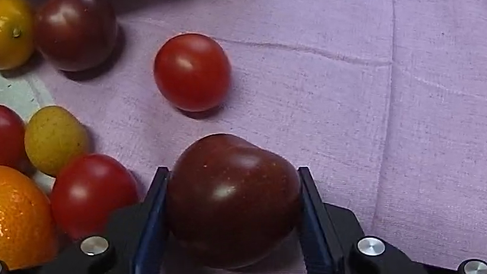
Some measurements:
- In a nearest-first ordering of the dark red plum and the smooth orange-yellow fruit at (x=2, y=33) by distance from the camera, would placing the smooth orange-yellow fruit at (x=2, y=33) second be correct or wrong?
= correct
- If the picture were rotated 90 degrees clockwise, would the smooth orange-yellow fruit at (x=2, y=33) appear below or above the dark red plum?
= above
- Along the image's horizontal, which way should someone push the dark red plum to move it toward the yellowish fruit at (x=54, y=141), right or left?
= left
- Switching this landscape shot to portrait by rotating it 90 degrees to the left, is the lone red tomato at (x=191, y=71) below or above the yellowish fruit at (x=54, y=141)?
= above
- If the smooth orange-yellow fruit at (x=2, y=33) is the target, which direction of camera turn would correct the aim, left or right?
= left
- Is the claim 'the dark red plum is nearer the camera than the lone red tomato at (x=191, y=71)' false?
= no
